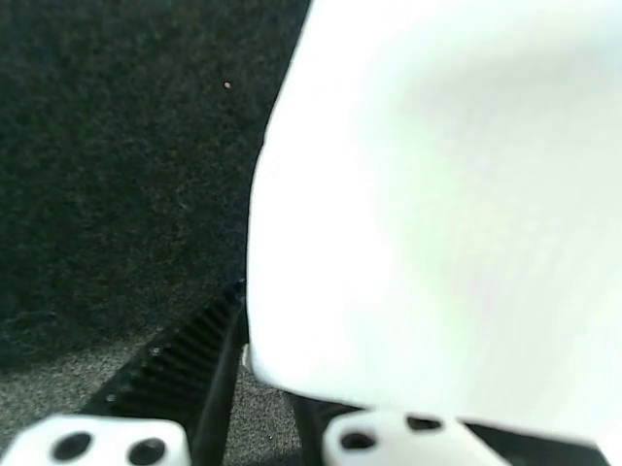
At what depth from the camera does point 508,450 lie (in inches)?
3.07

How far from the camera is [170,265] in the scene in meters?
0.130

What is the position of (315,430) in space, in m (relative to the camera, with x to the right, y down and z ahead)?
(0.003, 0.037, 0.080)

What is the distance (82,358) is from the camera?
14.7 cm

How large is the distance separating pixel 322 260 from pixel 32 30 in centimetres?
9.0

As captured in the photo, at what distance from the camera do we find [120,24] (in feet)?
0.319

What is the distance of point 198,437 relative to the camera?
79 mm

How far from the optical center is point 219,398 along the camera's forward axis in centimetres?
9.2

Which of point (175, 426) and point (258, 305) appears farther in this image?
point (258, 305)

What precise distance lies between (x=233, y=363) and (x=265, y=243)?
35 mm

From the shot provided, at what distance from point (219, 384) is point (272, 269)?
0.130 ft

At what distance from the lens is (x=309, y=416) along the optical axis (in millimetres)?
84

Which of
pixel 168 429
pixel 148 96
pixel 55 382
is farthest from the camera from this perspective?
pixel 55 382

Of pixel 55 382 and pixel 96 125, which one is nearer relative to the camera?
pixel 96 125

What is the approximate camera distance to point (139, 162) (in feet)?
0.373

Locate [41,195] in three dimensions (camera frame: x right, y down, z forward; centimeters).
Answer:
(-6.9, -0.8, 11.7)

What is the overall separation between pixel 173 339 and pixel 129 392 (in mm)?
18

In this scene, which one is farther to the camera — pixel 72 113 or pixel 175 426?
pixel 72 113

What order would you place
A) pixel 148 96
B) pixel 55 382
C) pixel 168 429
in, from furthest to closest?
pixel 55 382
pixel 148 96
pixel 168 429

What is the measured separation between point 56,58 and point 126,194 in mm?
36

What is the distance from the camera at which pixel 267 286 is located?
0.124 m

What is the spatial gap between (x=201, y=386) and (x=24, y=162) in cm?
7.3

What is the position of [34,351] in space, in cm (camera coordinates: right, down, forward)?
(-8.8, 4.2, 14.6)
